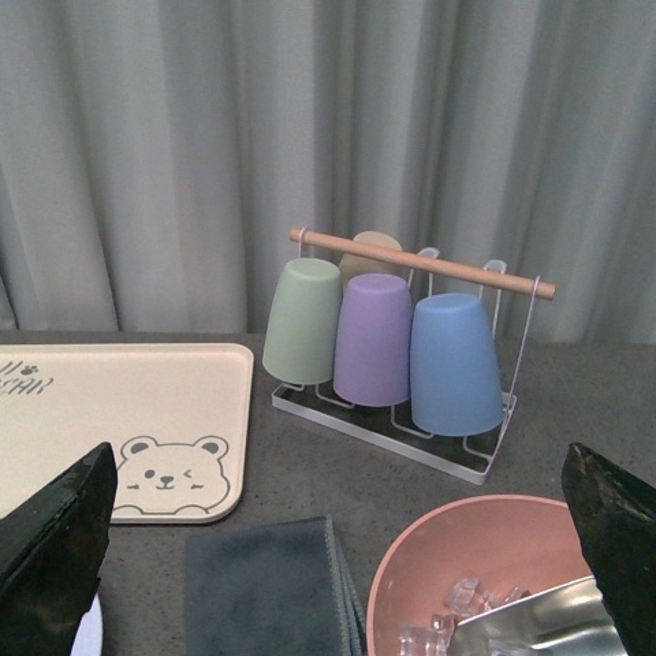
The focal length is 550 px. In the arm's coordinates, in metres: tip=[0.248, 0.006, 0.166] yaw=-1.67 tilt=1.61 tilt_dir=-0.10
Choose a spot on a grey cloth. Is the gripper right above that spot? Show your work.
Grey cloth: pixel (269, 588)
Going straight down, the gripper lands: below the image
Gap right in the image ≈ -0.027 m
Gap up in the image ≈ 0.183 m
Image right, in the arm's axes = (cos(yaw), sin(yaw)) = (cos(-1.67), sin(-1.67)) = (-0.099, -0.995)
Image up, in the arm's axes = (-sin(yaw), cos(yaw)) = (0.995, -0.099)
Move = gap right * image right + gap up * image up = -0.027 * (-0.099, -0.995) + 0.183 * (0.995, -0.099) = (0.185, 0.009) m
New position = tip + move = (0.248, 0.006) + (0.185, 0.009) = (0.433, 0.015) m
Length of the move = sqrt(0.185^2 + 0.009^2) = 0.185 m
Lined up (within 0.02 m)? 0.185 >= 0.02, so no
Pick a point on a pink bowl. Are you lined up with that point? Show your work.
Pink bowl: pixel (509, 540)
Going straight down, the gripper lands: below the image
Gap right in the image ≈ 0.133 m
Gap up in the image ≈ 0.174 m
Image right, in the arm's axes = (cos(yaw), sin(yaw)) = (cos(-1.67), sin(-1.67)) = (-0.099, -0.995)
Image up, in the arm's axes = (-sin(yaw), cos(yaw)) = (0.995, -0.099)
Move = gap right * image right + gap up * image up = 0.133 * (-0.099, -0.995) + 0.174 * (0.995, -0.099) = (0.160, -0.150) m
New position = tip + move = (0.248, 0.006) + (0.160, -0.150) = (0.408, -0.144) m
Length of the move = sqrt(0.160^2 + (-0.150)^2) = 0.219 m
Lined up (within 0.02 m)? 0.219 >= 0.02, so no
